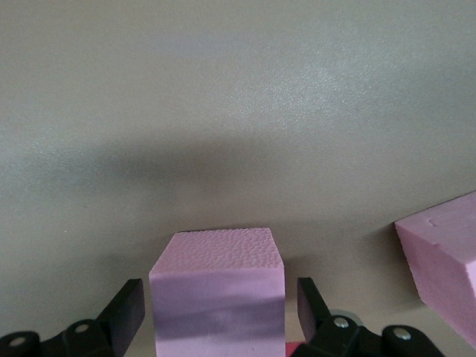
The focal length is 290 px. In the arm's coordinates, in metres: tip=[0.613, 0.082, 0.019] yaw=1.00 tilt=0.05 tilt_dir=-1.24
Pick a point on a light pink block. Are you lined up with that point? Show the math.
Light pink block: pixel (218, 290)
Spot straight below the gripper: (220, 284)
Error right in the picture ≈ 0.002 m
Error up in the picture ≈ 0.017 m (as if seen from straight overhead; perspective puts the point's pixel below the landing spot)
Picture right, in the arm's axes = (cos(yaw), sin(yaw)) = (cos(1.00), sin(1.00)) = (0.540, 0.841)
Picture up, in the arm's axes = (-sin(yaw), cos(yaw)) = (-0.841, 0.540)
Move = error right × picture right + error up × picture up = 0.002 × (0.540, 0.841) + 0.017 × (-0.841, 0.540) = (-0.013, 0.011) m
Target = tip + move = (0.613, 0.082) + (-0.013, 0.011) = (0.600, 0.093) m
Length of the move = √((-0.013)² + 0.011²) = 0.017 m
Lined up (within 0.02 m)? 0.017 < 0.02, so yes
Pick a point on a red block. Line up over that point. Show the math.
Red block: pixel (446, 260)
Spot straight below the gripper: (220, 284)
Error right in the picture ≈ 0.111 m
Error up in the picture ≈ 0.024 m
Picture right, in the arm's axes = (cos(yaw), sin(yaw)) = (cos(1.00), sin(1.00)) = (0.540, 0.841)
Picture up, in the arm's axes = (-sin(yaw), cos(yaw)) = (-0.841, 0.540)
Move = error right × picture right + error up × picture up = 0.111 × (0.540, 0.841) + 0.024 × (-0.841, 0.540) = (0.040, 0.106) m
Target = tip + move = (0.613, 0.082) + (0.040, 0.106) = (0.653, 0.188) m
Length of the move = √(0.040² + 0.106²) = 0.113 m
Lined up before moving (within 0.02 m)? 0.113 ≥ 0.02, so no
